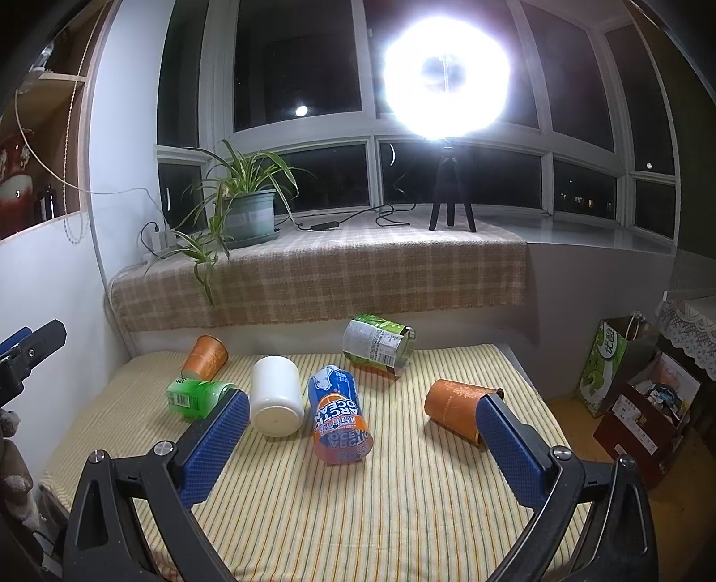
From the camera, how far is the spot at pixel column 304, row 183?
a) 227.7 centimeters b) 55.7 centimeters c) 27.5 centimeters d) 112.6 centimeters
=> d) 112.6 centimeters
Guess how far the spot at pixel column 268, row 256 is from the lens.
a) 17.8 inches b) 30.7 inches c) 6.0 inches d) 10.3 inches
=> a) 17.8 inches
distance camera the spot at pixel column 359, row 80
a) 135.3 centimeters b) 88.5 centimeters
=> b) 88.5 centimeters
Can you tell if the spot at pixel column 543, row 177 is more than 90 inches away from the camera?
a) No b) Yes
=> a) No
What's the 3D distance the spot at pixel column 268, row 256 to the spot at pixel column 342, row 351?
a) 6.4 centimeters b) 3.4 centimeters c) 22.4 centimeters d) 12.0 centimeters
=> c) 22.4 centimeters
